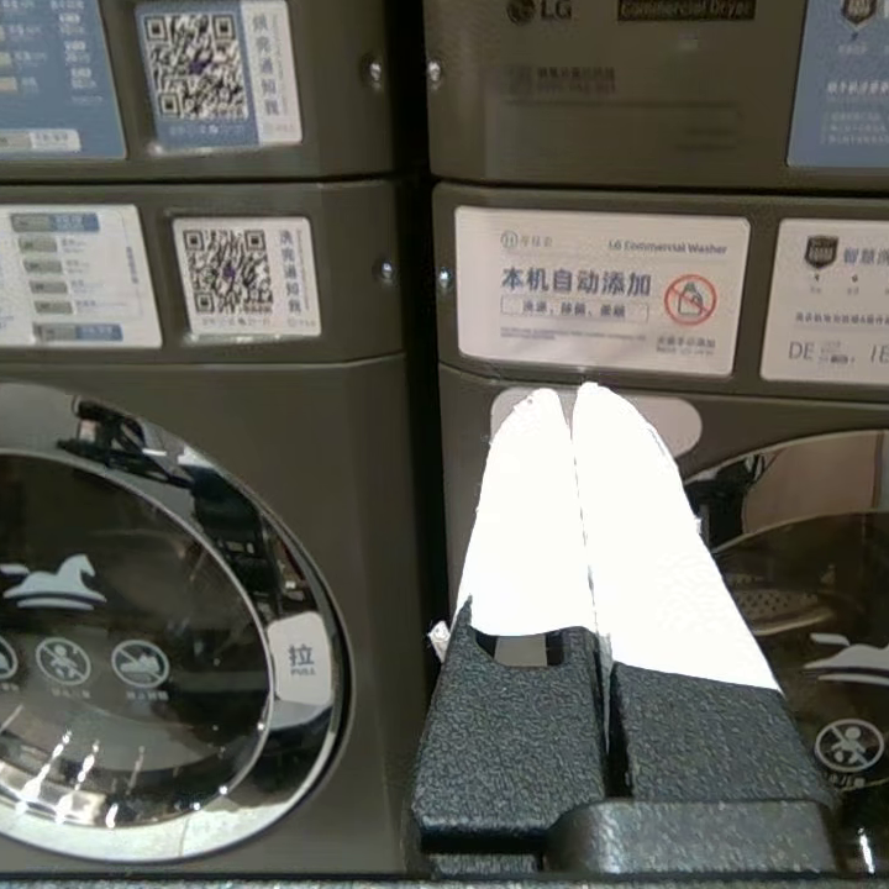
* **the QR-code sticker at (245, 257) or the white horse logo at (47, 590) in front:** the QR-code sticker
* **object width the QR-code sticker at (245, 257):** 9.7 centimetres
